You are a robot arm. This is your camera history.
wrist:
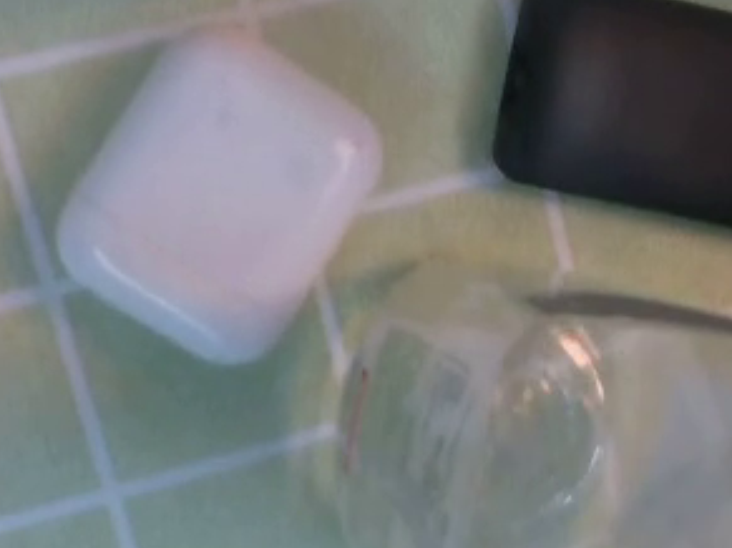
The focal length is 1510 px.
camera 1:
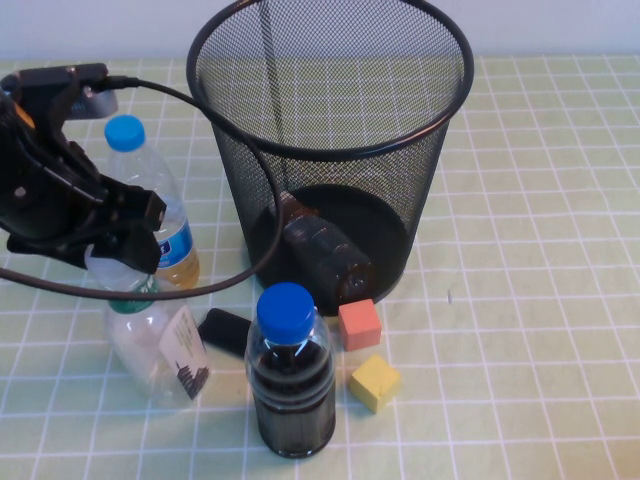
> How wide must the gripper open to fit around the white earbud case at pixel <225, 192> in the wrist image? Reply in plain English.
Best guess: 4.3 cm.
